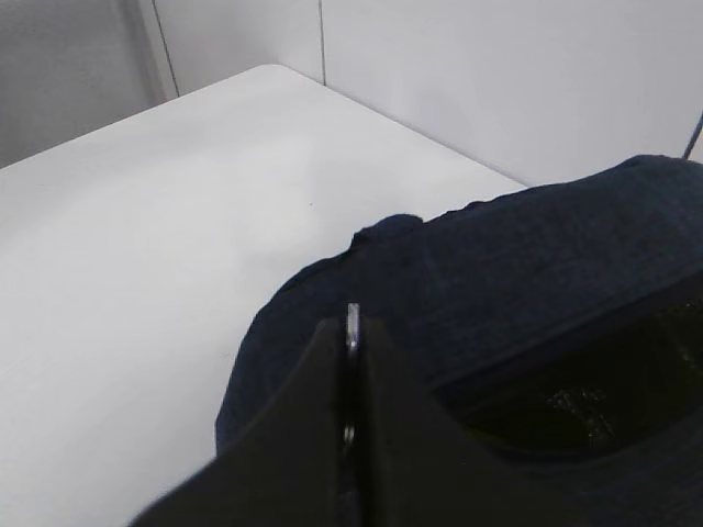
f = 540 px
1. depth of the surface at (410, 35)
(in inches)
21.3 in.
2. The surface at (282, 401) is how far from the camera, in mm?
86 mm.
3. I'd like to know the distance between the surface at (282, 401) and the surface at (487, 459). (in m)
0.033 m.
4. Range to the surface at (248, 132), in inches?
24.0 in.
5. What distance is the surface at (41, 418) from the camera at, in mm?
354 mm.
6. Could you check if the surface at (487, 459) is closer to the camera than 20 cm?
Yes.
